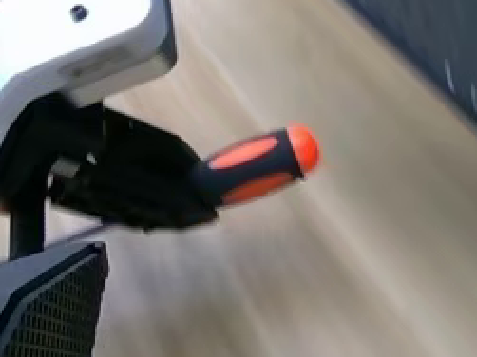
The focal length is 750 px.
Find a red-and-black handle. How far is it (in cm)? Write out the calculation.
Location: (261, 166)
Edge pixels: (200, 189), (315, 143)
Span in pixels = sqrt((315 - 200)^2 + (189 - 143)^2) = 124 px
Physical span ≈ 5.2 cm
Depth = focal length * physical span / span in pixels = 750 * 5.2 / 124 = 31.5 cm
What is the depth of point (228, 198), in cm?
32.0
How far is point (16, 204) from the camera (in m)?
0.274
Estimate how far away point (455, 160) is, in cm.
40.0
